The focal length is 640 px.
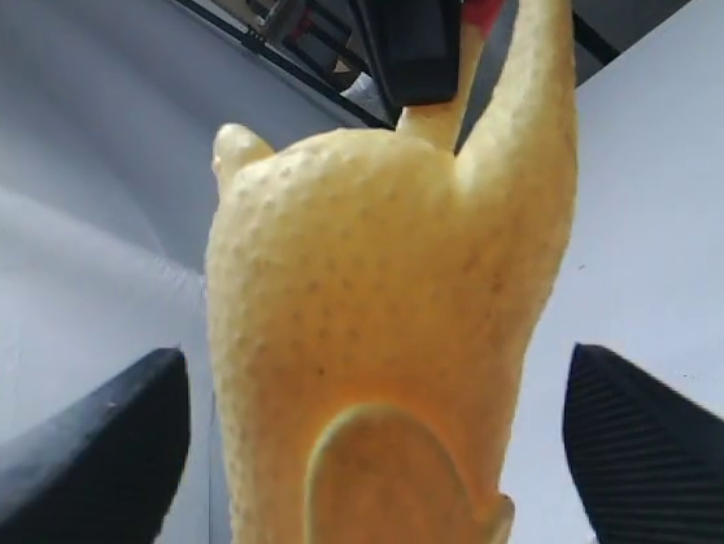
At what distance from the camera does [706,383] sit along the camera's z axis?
15.51 inches

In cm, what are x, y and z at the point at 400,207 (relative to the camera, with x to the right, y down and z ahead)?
(0.5, -0.9, 9.0)

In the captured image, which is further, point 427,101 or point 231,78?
point 231,78

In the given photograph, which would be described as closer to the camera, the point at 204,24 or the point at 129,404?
the point at 129,404

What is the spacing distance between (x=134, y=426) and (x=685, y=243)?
46.5cm

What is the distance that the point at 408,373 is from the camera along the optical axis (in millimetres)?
90

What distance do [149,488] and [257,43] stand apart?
3.458ft

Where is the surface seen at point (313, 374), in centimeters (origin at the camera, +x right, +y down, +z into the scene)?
(-0.7, 1.4, 8.8)

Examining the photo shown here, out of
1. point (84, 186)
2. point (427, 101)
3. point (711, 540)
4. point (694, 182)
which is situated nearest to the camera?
point (711, 540)

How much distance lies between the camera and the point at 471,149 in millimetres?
104

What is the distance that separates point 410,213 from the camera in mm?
91

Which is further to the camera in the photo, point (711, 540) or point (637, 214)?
point (637, 214)

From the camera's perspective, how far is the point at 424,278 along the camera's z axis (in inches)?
3.56

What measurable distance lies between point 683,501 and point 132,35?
102.2 cm

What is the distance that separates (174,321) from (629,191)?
0.544m

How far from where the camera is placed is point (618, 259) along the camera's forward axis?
51.9 cm

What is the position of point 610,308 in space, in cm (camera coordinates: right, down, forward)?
(19.3, 2.8, 49.8)

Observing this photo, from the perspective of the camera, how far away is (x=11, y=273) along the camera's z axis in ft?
2.433

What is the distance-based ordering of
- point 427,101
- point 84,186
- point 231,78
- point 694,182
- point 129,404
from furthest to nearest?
point 231,78, point 84,186, point 694,182, point 427,101, point 129,404

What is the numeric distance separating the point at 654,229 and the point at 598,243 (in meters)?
0.054

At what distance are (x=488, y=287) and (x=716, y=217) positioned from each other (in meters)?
0.433

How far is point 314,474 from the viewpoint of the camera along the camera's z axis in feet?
0.291

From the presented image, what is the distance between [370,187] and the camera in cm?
9.0
